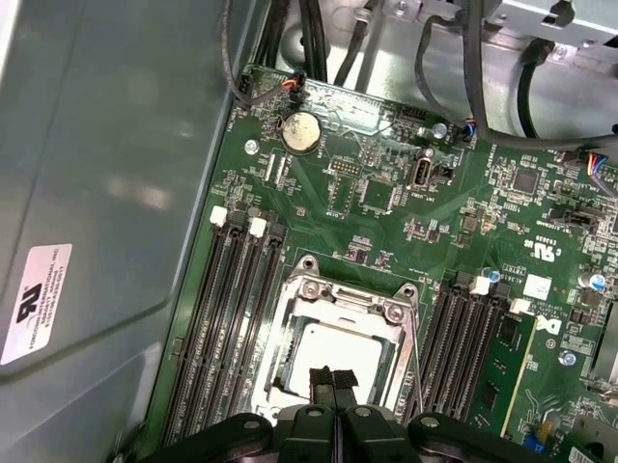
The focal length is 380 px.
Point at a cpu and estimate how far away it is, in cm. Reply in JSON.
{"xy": [337, 350], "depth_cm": 19.8}
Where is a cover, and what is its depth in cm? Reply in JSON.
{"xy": [340, 290], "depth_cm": 19.9}
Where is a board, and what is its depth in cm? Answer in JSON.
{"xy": [386, 203], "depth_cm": 20.4}
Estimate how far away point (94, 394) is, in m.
0.149
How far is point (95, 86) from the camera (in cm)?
9.5
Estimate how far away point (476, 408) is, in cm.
19.5
